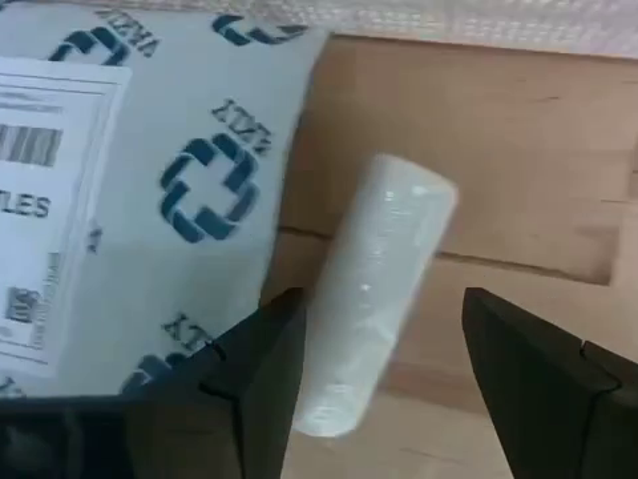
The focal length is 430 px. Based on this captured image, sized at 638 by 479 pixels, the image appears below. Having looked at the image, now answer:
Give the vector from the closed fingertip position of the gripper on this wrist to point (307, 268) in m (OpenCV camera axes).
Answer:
(-0.023, -0.010, 0.022)

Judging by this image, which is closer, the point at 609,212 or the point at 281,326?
the point at 281,326

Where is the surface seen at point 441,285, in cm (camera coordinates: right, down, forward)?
(3.7, 1.4, 12.6)

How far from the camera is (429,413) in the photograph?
12.7 cm

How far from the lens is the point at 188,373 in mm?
66

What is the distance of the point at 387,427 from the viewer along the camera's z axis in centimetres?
13.0

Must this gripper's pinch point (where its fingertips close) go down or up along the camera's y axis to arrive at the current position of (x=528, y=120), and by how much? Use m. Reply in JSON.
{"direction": "up", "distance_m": 0.053}

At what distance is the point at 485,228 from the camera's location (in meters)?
0.123

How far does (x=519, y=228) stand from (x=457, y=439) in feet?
0.213

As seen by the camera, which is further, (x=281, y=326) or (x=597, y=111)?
(x=597, y=111)

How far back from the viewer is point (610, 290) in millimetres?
112

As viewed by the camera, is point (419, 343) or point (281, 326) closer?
point (281, 326)

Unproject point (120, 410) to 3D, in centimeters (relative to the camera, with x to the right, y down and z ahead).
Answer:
(-1.6, 1.4, 3.6)

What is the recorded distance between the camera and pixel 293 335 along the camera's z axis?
0.087 meters

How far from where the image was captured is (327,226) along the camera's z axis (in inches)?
5.05

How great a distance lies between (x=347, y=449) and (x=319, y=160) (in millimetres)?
89

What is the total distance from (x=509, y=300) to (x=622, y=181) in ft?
0.148

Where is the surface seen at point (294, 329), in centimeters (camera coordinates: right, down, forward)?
(-0.5, 1.8, 8.7)

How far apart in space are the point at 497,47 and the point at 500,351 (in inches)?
3.48

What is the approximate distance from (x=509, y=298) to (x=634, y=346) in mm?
35

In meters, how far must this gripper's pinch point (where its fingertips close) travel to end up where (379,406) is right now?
0.040

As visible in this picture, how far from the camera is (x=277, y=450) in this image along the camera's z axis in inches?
3.16

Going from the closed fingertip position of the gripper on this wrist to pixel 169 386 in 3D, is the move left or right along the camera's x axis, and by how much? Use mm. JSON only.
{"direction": "left", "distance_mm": 41}

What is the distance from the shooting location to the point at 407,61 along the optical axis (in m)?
0.130

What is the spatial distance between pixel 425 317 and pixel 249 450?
0.077 m
